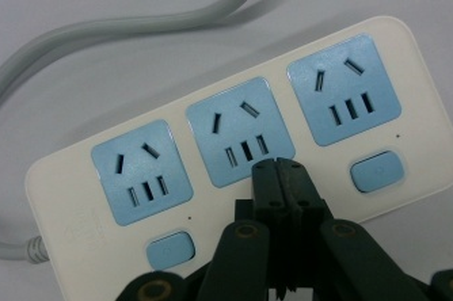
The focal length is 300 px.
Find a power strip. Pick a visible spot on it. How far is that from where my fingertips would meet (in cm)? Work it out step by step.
Where the fingertips would meet: at (277, 182), depth: about 11.4 cm
Power strip: at (236, 168), depth: about 11.3 cm
Ahead = object depth - fingertip depth = 11.3 - 11.4 = -0.1 cm
Right of the fingertips: about -1.6 cm
Down from the fingertips: about -0.5 cm
Straight-line distance = sqrt(ahead^2 + right^2 + down^2) = sqrt((-0.1)^2 + (-1.6)^2 + (-0.5)^2) = 1.7 cm
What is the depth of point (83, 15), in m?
0.152
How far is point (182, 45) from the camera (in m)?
0.147
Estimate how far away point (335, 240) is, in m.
0.067
